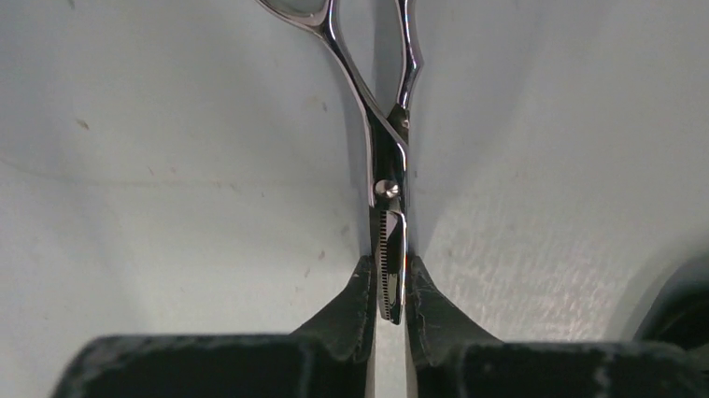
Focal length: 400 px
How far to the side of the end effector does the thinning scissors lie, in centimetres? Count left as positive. +0.2
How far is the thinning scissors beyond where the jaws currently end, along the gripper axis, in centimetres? 1.0
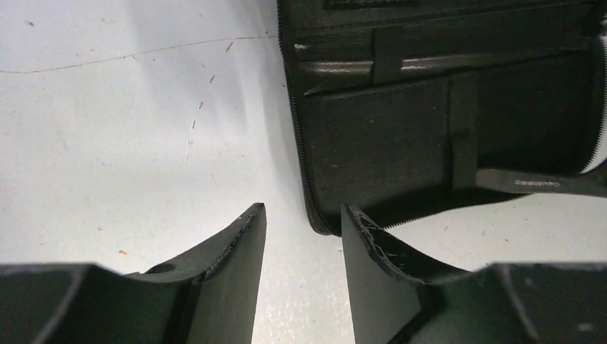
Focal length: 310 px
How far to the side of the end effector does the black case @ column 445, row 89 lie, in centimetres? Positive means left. -8.7
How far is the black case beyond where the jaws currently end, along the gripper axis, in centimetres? 7.7
